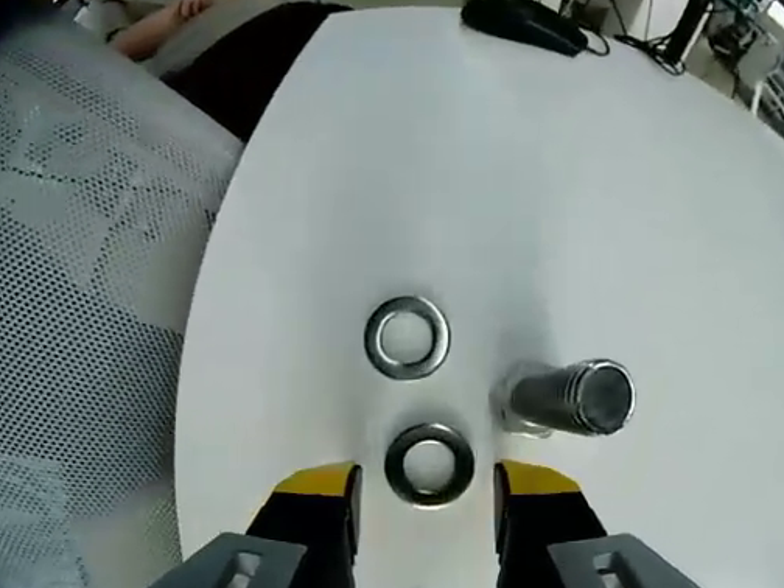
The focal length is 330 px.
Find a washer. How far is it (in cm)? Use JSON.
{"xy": [408, 304], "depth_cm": 14.3}
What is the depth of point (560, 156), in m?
0.16
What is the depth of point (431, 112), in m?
0.17
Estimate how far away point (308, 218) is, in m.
0.16
